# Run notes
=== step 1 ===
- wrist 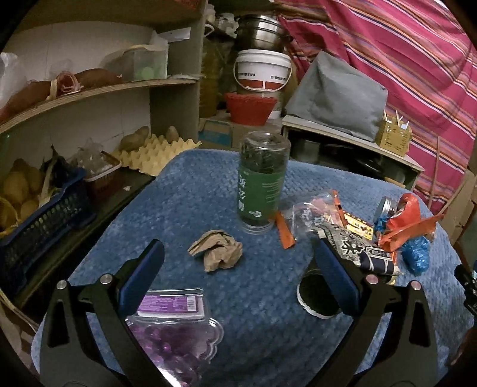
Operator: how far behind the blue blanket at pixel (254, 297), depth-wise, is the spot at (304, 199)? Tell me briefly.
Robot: Approximately 86mm.
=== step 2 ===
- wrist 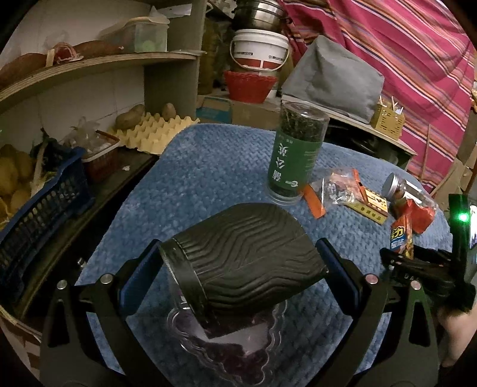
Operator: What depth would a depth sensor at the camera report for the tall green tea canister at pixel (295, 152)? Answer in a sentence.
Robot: Its depth is about 199mm.
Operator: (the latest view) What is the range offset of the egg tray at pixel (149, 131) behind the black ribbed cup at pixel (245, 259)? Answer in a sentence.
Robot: Depth difference is 491mm.
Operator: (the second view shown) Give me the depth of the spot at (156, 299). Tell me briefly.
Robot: Close to 127mm.
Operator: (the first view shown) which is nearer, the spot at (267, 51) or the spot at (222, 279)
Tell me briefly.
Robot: Should be the spot at (222, 279).
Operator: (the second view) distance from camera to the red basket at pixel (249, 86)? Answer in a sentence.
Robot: It's roughly 667mm from the lens.
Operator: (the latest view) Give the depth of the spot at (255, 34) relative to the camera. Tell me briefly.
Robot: About 660mm.
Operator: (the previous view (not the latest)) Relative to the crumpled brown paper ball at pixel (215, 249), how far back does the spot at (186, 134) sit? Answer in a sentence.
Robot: I'd say 553mm.
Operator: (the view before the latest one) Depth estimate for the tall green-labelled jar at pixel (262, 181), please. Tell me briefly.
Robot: Maybe 204mm.
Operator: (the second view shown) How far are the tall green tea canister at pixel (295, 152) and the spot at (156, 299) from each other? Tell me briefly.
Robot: ~206mm
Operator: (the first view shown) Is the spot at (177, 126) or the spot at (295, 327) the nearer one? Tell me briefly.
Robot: Going with the spot at (295, 327).
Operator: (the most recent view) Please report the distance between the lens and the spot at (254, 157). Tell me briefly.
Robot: Estimated at 331mm.
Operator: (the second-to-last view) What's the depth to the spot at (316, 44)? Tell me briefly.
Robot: 777mm from the camera.
